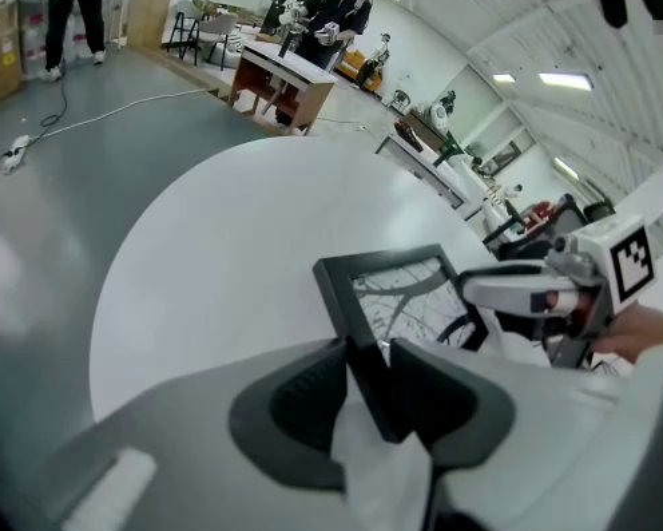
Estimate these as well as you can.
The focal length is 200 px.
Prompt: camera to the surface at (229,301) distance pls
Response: The surface at (229,301) sits about 4.5 inches away.

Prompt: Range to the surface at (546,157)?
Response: The camera is 132.4 inches from the surface at (546,157).

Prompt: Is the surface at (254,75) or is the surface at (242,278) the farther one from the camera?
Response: The surface at (254,75) sits farther back.

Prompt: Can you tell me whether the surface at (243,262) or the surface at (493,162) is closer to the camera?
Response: The surface at (243,262), it seems.

